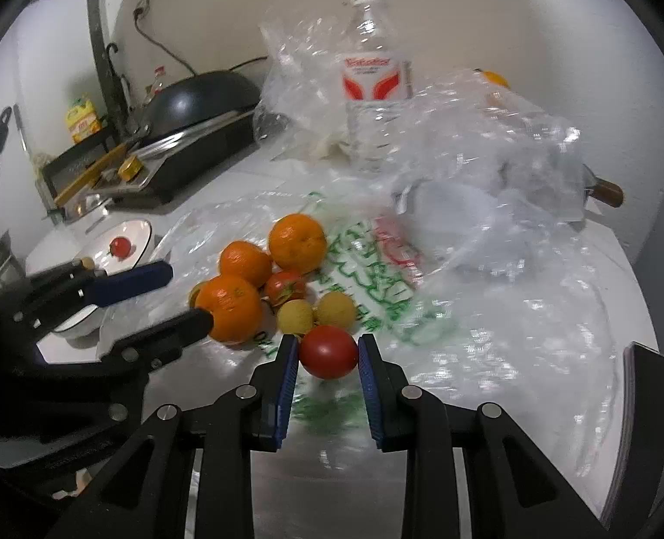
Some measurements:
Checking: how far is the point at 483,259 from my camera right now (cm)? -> 14.3 cm
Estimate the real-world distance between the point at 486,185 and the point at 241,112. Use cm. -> 46.4 cm
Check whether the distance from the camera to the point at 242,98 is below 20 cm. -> no
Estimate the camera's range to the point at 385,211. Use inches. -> 6.6 in
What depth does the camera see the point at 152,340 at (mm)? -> 96 mm
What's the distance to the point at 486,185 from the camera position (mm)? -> 149 mm
